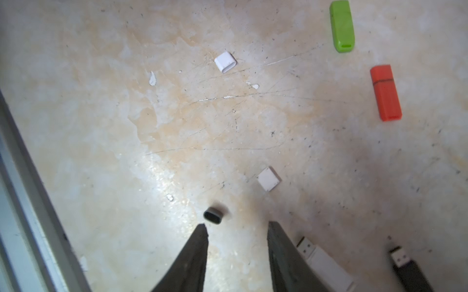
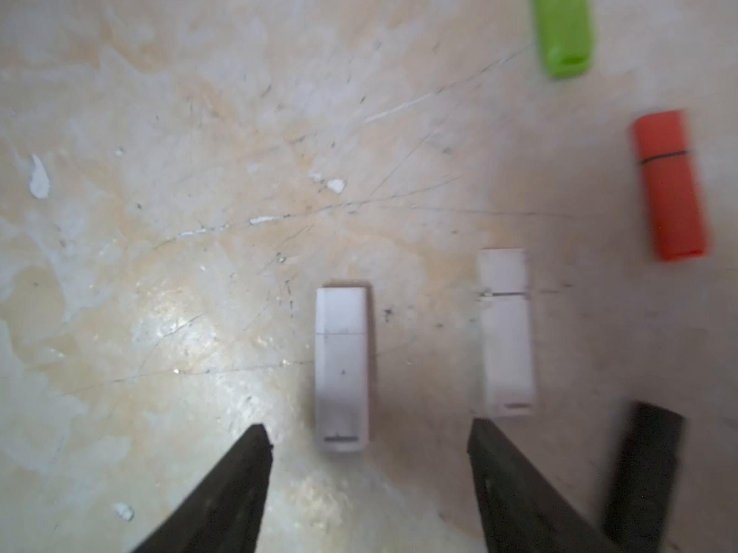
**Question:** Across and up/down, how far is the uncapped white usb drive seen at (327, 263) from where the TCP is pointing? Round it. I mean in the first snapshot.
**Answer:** Right 8 cm and down 7 cm.

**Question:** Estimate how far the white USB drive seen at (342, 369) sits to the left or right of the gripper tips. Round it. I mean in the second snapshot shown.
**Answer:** Left 1 cm.

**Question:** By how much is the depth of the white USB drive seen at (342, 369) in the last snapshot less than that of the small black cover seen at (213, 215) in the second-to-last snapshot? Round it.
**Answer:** 3 cm.

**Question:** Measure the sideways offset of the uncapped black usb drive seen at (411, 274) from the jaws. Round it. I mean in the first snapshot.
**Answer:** Right 15 cm.

